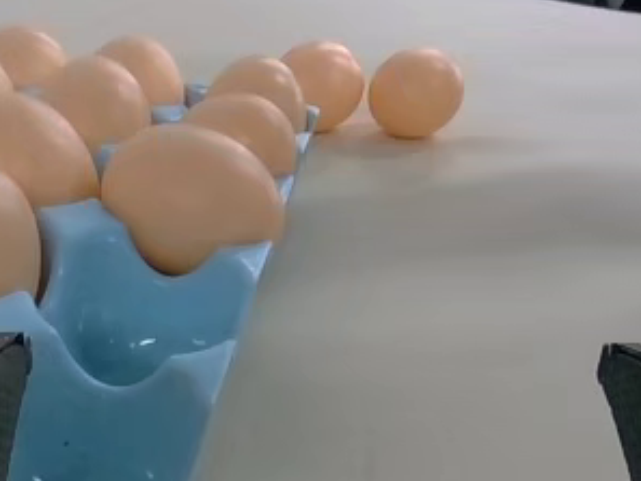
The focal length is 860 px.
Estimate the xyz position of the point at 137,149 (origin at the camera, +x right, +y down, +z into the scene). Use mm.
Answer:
(-48, -24, 224)

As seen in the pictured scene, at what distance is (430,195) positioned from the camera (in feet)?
1.114

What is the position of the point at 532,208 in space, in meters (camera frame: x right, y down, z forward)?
(0.081, -0.012, 0.340)

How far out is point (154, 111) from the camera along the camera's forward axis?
28.8 cm

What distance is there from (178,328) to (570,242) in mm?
172

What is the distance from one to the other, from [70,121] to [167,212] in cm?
5.5

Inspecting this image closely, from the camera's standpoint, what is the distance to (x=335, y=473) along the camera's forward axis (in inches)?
7.49

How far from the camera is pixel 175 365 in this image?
0.513ft

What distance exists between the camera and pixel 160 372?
15.8cm

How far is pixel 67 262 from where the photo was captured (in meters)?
0.193

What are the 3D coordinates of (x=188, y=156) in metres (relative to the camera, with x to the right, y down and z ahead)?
(-0.034, -0.021, 0.222)

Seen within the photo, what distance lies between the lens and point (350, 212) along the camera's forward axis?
316 millimetres

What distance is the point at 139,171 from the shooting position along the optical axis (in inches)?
8.69

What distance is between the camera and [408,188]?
1.122ft
